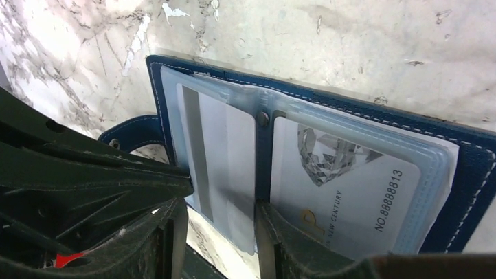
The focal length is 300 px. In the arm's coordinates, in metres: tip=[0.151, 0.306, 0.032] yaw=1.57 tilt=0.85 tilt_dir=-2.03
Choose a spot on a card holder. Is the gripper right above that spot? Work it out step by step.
Card holder: at (473, 179)
Where the gripper would land: (234, 195)
Gap right in the picture ~ 0.087 m
Gap up in the picture ~ 0.046 m
Picture right, in the arm's axes = (cos(yaw), sin(yaw)) = (cos(1.57), sin(1.57)) = (0.001, 1.000)
Picture up, in the arm's axes = (-sin(yaw), cos(yaw)) = (-1.000, 0.001)
Move = gap right * picture right + gap up * picture up = 0.087 * (0.001, 1.000) + 0.046 * (-1.000, 0.001) = (-0.046, 0.087) m
Target = tip + move = (0.151, 0.306) + (-0.046, 0.087) = (0.105, 0.393) m
Length of the move = sqrt((-0.046)**2 + 0.087**2) = 0.098 m
Lined up (within 0.02 m)? 0.098 >= 0.02, so no
